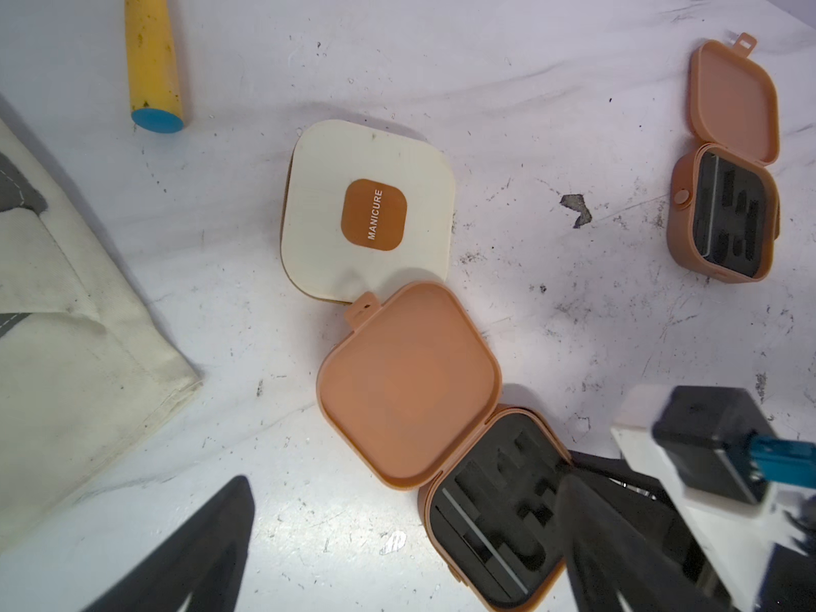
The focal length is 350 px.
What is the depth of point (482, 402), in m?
0.242
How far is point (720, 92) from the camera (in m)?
0.333
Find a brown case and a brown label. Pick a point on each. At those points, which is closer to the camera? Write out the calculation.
Brown case: at (731, 87), depth ≈ 33.8 cm
Brown label: at (374, 209), depth ≈ 22.0 cm
Comparison: 22.0 < 33.8
Answer: brown label
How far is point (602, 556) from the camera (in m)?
0.074
